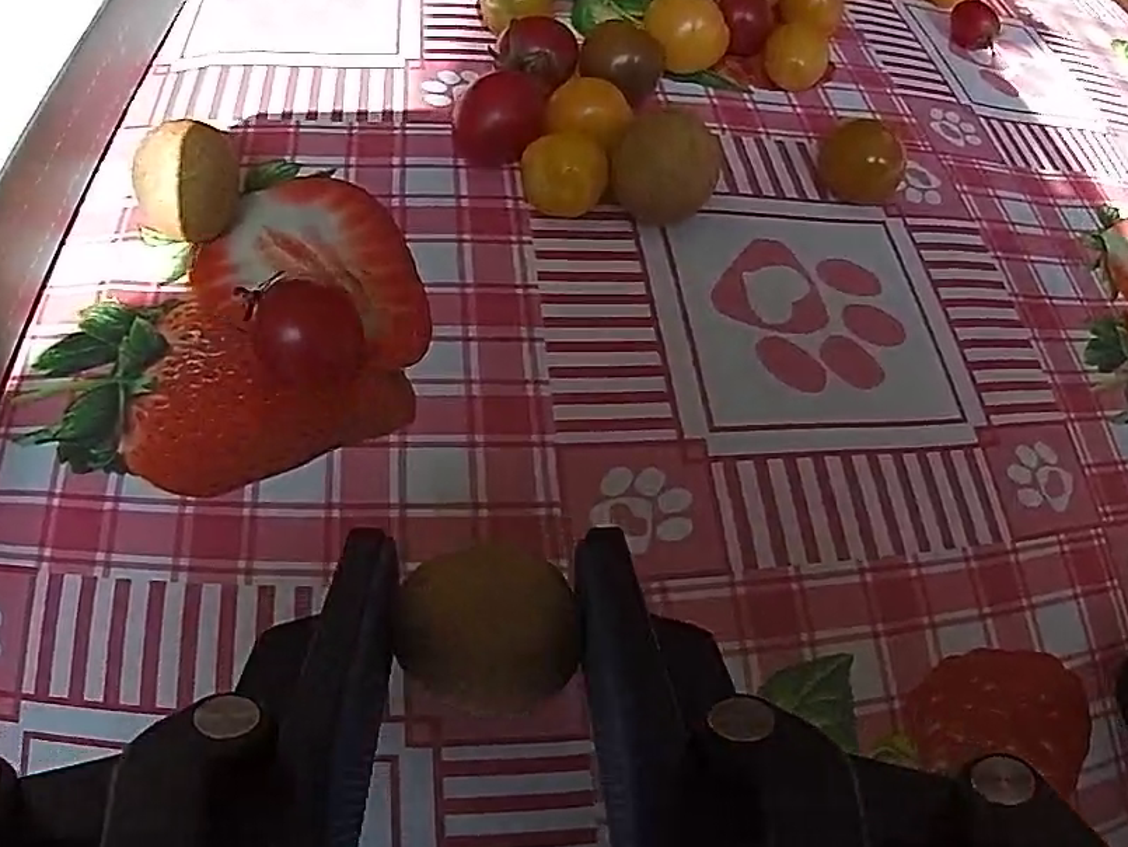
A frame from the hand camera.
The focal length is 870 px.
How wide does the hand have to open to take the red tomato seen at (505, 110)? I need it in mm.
21 mm
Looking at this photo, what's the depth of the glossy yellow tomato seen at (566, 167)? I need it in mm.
188 mm
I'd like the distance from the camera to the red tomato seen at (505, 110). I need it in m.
0.195 m
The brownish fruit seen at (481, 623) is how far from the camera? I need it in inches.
4.1 in
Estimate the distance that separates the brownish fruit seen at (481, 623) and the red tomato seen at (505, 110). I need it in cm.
12.6 cm
